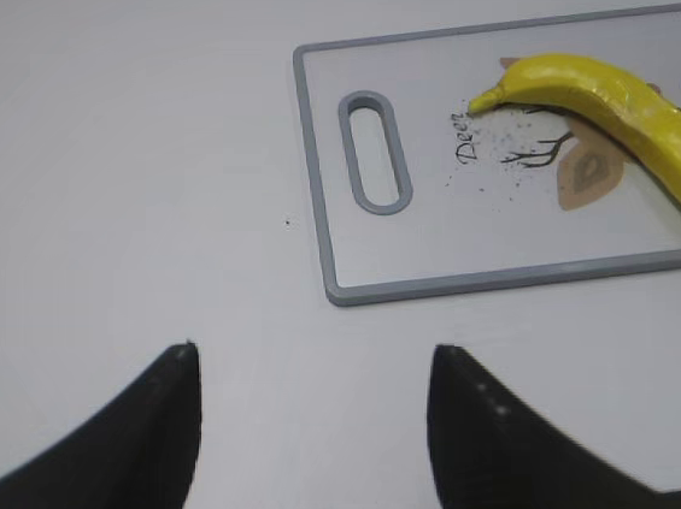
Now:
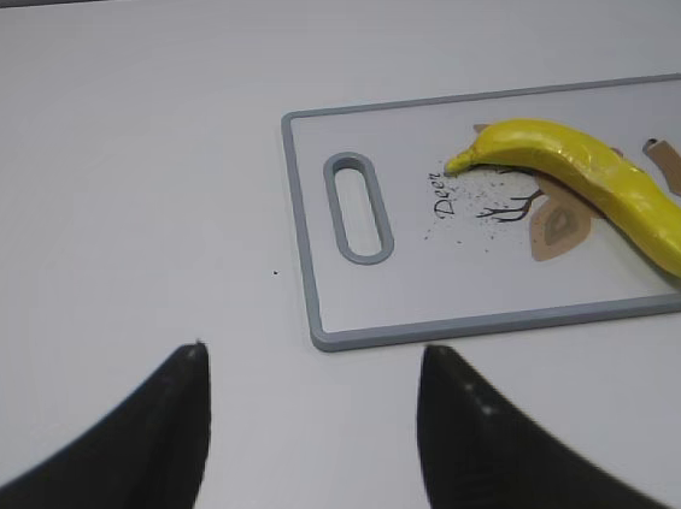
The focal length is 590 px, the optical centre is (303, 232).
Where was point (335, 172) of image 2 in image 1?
[351, 113]
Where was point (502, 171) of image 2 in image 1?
[529, 111]
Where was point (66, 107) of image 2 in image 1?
[63, 41]
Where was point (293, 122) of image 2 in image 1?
[305, 56]
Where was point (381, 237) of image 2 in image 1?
[399, 185]
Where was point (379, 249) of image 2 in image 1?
[396, 198]
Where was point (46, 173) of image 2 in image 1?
[45, 115]
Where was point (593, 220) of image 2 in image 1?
[626, 165]
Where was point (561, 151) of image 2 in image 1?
[595, 89]
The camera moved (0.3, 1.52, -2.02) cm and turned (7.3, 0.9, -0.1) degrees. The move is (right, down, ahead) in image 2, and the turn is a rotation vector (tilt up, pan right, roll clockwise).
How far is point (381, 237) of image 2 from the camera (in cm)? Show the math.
Same point in image 1: (399, 185)
Lens distortion: small
Without the rotation = (399, 185) rotated by (-7.3, -0.9, 0.1) degrees = (389, 260)
Disparity in y = 260 - 237 = 23 px
Pixels from centre = 260 - 232 = 28 px
Depth = (focal length × move down - pixels from centre × move ahead) / disparity = (590 × 1.52 - 28 × (-2.02)) / 23 = (896.8 - (-56.56)) / 23 = 953.36 / 23 = 41.5 cm
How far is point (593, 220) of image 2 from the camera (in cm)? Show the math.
Same point in image 1: (626, 165)
Lens distortion: small
Without the rotation = (626, 165) rotated by (-7.3, -0.9, 0.1) degrees = (612, 241)
Disparity in y = 241 - 220 = 21 px
Pixels from centre = 241 - 232 = 9 px
Depth = (focal length × move down - pixels from centre × move ahead) / disparity = (590 × 1.52 - 9 × (-2.02)) / 21 = (896.8 - (-18.18)) / 21 = 914.98 / 21 = 43.6 cm
